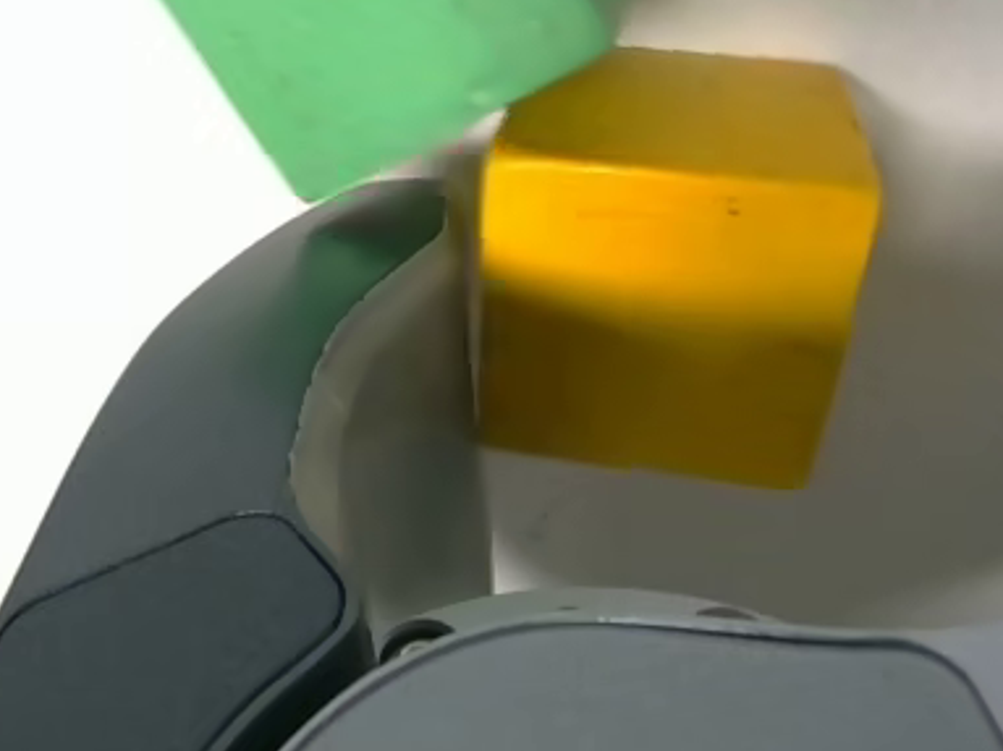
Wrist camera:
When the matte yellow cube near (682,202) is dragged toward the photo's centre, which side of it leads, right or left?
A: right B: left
B: left
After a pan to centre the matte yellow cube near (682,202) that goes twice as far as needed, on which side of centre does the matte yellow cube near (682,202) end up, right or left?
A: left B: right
A: left
